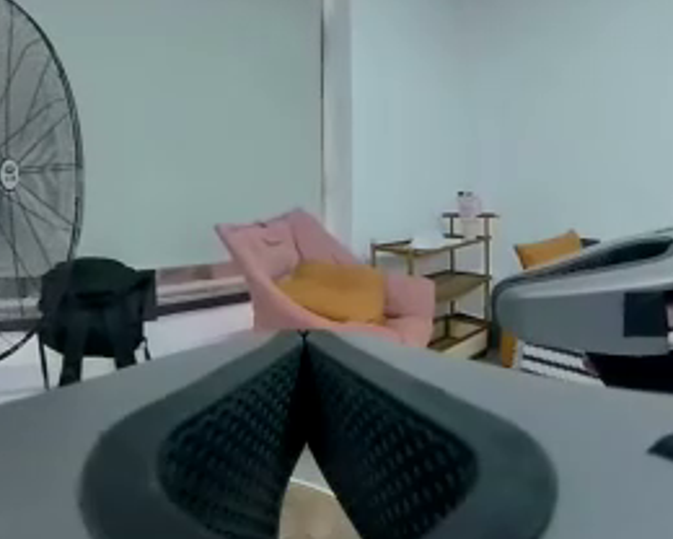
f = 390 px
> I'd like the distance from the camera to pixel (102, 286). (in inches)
50.5 inches or so.
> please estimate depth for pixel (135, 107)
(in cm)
It's roughly 135.5 centimeters from the lens.
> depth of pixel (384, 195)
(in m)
That's 2.001 meters.
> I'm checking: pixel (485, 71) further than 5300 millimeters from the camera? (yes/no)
no
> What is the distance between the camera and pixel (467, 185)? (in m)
That's 2.449 meters.
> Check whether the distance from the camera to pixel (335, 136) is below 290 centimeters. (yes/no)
yes
